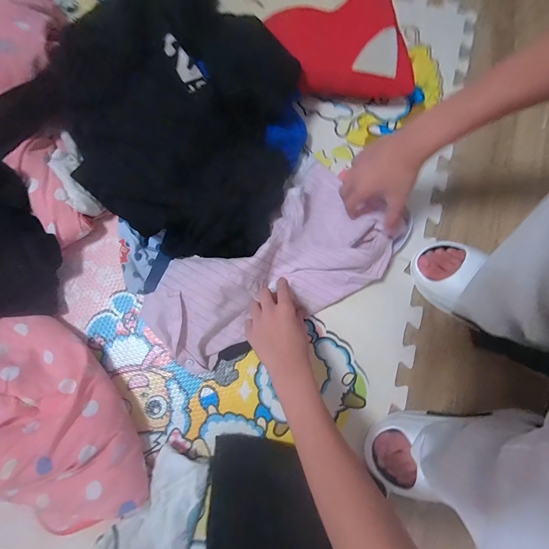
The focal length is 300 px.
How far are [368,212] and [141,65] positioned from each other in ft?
1.326

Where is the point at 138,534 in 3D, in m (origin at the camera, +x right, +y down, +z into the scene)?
(-0.191, 0.364, 0.424)

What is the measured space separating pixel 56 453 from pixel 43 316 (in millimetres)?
204

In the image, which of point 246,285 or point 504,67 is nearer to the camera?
point 504,67

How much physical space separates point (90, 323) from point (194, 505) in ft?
1.045

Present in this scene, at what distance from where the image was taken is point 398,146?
0.373 meters

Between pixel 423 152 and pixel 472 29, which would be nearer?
pixel 423 152

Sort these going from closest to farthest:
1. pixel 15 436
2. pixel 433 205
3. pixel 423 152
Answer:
pixel 423 152 → pixel 15 436 → pixel 433 205

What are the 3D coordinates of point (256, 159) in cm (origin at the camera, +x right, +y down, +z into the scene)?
(-3.0, -19.3, 50.2)

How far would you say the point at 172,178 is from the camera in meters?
0.467

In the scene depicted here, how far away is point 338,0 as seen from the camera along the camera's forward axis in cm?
48.4

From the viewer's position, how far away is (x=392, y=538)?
0.270 metres

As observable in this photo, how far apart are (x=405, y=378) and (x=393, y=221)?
247 mm

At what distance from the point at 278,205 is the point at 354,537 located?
43.7 cm

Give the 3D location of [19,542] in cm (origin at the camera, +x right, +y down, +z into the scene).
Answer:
(-37.0, 38.9, 44.1)

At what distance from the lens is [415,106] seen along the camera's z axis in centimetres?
57.9

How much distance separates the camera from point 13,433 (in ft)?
1.358

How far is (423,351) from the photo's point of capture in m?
0.485

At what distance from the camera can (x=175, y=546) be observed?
421 mm

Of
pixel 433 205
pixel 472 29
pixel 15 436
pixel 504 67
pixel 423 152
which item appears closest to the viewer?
pixel 504 67

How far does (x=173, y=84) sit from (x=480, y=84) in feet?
1.297

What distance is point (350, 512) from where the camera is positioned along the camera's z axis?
10.99 inches

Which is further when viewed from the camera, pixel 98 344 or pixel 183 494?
pixel 98 344
